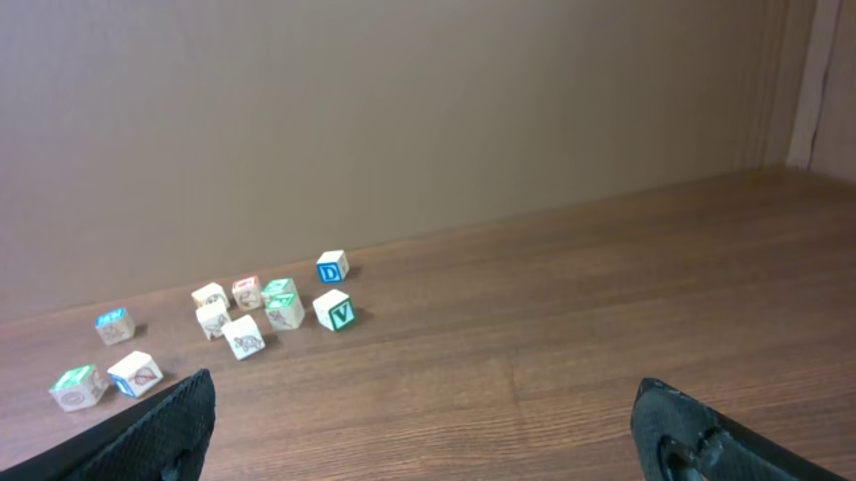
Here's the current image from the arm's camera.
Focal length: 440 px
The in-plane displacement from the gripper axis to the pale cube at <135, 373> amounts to 280 mm left and 219 mm down.
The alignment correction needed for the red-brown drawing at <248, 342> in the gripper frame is 182 mm left and 209 mm down.
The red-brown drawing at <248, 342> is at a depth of 442 mm.
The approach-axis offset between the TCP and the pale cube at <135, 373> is 250 mm.
